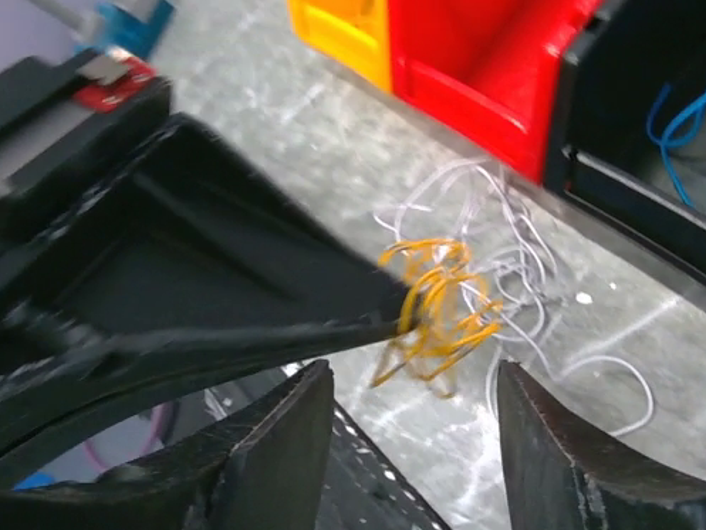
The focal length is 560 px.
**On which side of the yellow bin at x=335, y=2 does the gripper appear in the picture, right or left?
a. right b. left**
a

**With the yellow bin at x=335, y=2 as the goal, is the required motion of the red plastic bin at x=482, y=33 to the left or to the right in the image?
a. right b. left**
b

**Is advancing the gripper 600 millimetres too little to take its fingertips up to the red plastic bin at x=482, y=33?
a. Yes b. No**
b

